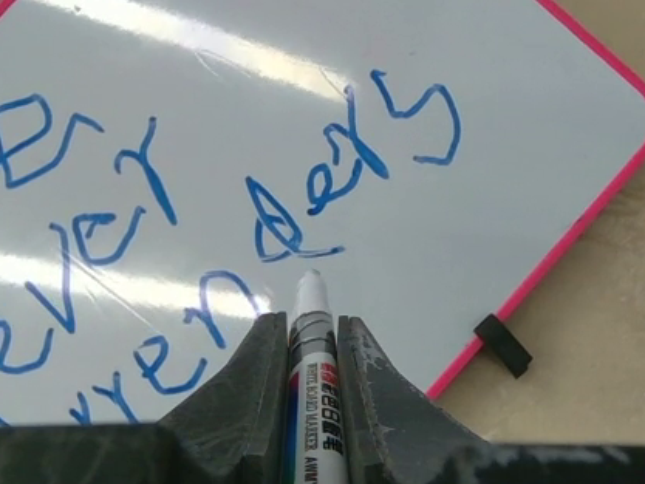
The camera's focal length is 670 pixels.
Q: What's the camera depth reading for the spot at (310, 201) (cm)? Just the number.
A: 33.8
Q: Where along the depth axis is the spot at (565, 206), counting from the camera (cm)? Just the number.
A: 33.7
Q: What's the depth to the spot at (638, 336) (cm)? Just the number.
A: 33.8
Q: Could you check if the spot at (155, 3) is closer to the camera than 66 cm?
A: Yes.
Q: What's the camera depth reading for the spot at (631, 53) (cm)? Just the number.
A: 39.2
Q: Tell me how far into the scene the spot at (104, 470) sits, measured from the camera. Report lengths in cm. Just the number.
A: 3.5
Q: Depth estimate for the spot at (34, 54), please. Report lengths in cm. Just the number.
A: 33.7
